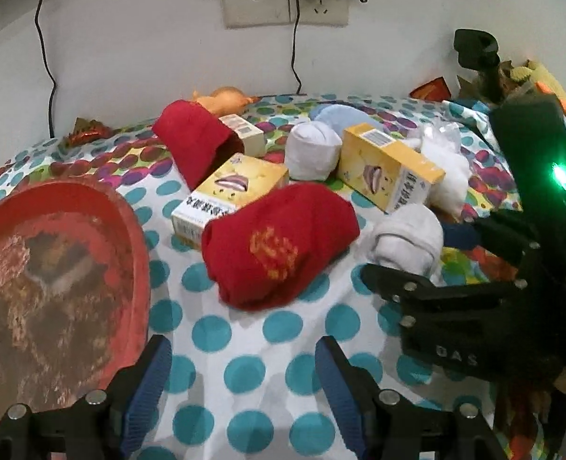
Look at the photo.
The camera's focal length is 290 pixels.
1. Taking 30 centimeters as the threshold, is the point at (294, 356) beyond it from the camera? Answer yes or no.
No.
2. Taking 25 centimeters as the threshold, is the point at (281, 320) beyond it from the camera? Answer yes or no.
No.
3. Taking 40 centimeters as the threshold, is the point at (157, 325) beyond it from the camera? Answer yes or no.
No.
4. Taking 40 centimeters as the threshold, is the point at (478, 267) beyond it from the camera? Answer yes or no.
No.
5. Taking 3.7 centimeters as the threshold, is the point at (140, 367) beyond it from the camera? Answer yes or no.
Yes.
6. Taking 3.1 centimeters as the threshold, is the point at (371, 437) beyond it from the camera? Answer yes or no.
Yes.
